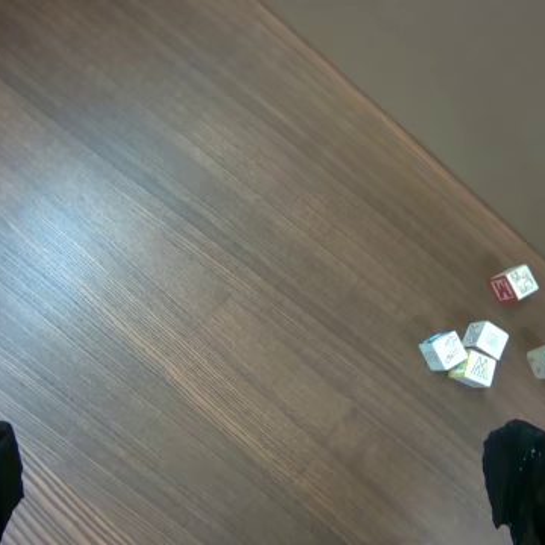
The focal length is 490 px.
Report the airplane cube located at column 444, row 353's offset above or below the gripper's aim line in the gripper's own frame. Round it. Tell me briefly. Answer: It's 22 cm down.
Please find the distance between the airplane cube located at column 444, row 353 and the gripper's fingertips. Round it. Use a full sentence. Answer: The airplane cube located at column 444, row 353 is 44 cm away.
